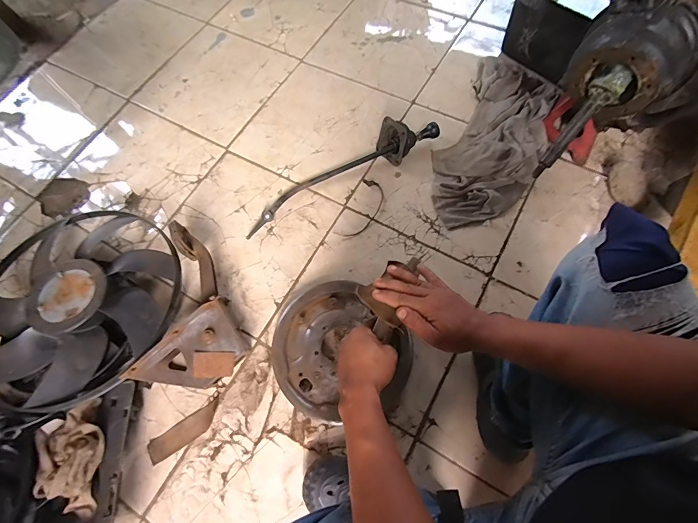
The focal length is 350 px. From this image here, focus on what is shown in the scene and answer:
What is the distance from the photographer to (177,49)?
1115mm

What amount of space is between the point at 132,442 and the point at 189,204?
57.4cm

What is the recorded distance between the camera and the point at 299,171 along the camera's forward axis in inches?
37.81

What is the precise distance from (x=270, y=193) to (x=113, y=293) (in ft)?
1.44

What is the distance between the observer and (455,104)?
1.01m

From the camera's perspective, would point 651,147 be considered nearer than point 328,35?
Yes

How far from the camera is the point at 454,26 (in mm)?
1128

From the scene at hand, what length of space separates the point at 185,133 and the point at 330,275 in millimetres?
612

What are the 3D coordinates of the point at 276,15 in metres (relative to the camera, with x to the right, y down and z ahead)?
(-0.241, -0.820, 1.157)

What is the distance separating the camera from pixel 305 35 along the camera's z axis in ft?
3.73

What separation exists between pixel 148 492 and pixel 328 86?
1122 mm

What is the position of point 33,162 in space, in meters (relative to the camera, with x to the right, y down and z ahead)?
(-0.904, -0.285, 0.998)

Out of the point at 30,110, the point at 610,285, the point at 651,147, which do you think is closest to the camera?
the point at 610,285

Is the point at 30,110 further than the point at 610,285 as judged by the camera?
Yes

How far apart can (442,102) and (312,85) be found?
39.9cm

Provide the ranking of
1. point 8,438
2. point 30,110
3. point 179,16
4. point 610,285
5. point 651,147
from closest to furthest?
point 610,285, point 8,438, point 651,147, point 30,110, point 179,16

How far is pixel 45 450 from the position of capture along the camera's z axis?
0.67 metres

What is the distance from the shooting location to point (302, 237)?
0.90 m

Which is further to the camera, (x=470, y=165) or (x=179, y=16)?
(x=179, y=16)

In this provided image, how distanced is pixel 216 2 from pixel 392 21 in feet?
1.97

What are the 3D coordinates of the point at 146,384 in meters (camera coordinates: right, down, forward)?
(-0.439, 0.266, 0.754)

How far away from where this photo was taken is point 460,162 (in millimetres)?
922

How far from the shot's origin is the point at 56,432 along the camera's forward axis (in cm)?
68.5
